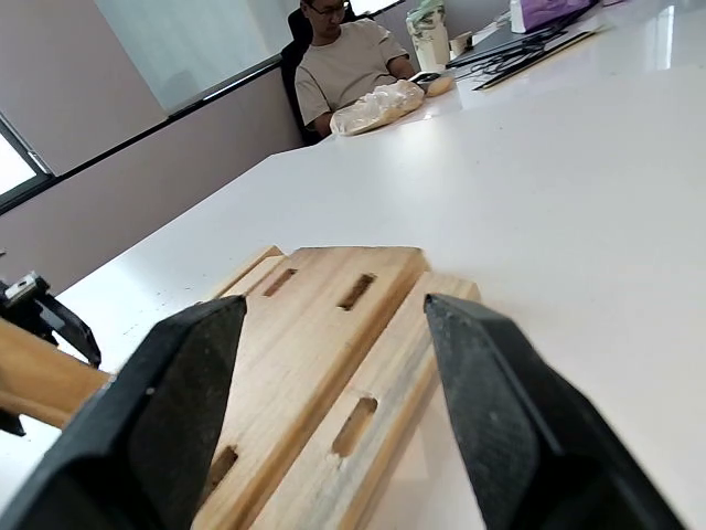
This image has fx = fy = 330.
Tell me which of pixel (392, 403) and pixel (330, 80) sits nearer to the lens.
pixel (392, 403)
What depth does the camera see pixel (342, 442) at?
~14.7 cm
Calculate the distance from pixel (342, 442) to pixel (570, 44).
~67.5 cm
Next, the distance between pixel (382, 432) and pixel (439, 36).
~90.2 cm
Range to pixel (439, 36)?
~76.2 cm
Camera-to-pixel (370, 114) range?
~64.8 cm
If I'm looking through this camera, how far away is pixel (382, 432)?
~14.2 cm
